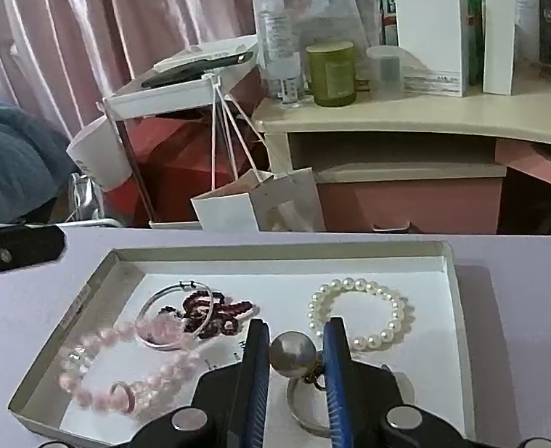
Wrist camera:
What's the spatial distance between the point at 117,153 and the grey ball at pixel 292,351?

66.4 cm

Depth estimate for the point at 472,314, please.

29.5 cm

Could you work out the distance between the point at 369,253 and the point at 472,314?

9.5 cm

Looking at this photo, what's the depth of the grey ball at pixel 292,351?

13.3 cm

Which is the more distant of the point at 476,272 and the point at 141,102?

The point at 141,102

I want to know how far the point at 349,253 is from the camera.

35.2 cm

Estimate depth: the point at 117,153.

71.8 cm

how far away is the point at 493,366 from the point at 141,102

62.7 cm

